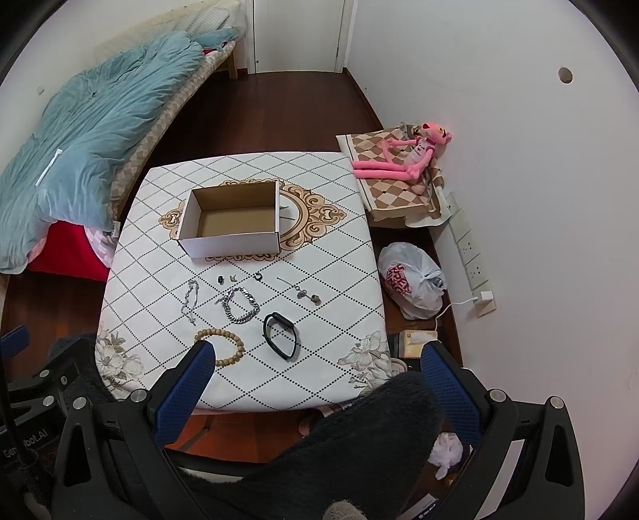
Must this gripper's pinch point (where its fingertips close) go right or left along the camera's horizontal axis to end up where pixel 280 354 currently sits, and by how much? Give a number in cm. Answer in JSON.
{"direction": "left", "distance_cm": 6.1}

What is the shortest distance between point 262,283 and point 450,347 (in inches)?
29.18

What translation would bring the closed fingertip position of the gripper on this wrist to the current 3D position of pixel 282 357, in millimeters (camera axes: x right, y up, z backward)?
(-56, -100, -245)

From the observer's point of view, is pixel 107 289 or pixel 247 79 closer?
pixel 107 289

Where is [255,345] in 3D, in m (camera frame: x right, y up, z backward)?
(-0.102, -0.119, -0.382)

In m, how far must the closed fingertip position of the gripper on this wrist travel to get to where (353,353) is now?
0.28

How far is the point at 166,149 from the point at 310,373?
1.60m

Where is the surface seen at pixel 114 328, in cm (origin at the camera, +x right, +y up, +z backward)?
(-40.5, -11.3, -35.7)

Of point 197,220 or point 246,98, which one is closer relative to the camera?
point 197,220

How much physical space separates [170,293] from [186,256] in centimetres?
8.1

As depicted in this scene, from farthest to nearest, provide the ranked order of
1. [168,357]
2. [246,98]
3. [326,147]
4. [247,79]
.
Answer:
[247,79] > [246,98] > [326,147] > [168,357]

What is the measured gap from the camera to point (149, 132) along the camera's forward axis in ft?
2.09

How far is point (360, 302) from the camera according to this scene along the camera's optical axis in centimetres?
42.7

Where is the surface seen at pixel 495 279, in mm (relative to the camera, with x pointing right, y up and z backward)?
(527, -21, -595)

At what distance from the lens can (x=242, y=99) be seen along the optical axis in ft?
5.03

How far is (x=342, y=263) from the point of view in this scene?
0.46 metres

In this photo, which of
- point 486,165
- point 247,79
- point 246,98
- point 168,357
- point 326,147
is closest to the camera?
point 168,357

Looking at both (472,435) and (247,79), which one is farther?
(247,79)

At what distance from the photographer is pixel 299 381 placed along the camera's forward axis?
36.2cm

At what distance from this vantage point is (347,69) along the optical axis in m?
1.80

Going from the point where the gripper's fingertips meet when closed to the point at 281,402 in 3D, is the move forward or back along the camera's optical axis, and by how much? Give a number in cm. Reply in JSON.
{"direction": "forward", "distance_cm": 21.7}

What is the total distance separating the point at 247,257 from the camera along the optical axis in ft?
1.47

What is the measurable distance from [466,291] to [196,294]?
804mm

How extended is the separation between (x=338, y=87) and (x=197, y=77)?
4.290ft

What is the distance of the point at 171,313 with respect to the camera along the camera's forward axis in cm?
38.8

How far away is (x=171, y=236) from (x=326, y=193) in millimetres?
352

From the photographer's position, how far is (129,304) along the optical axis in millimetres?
383
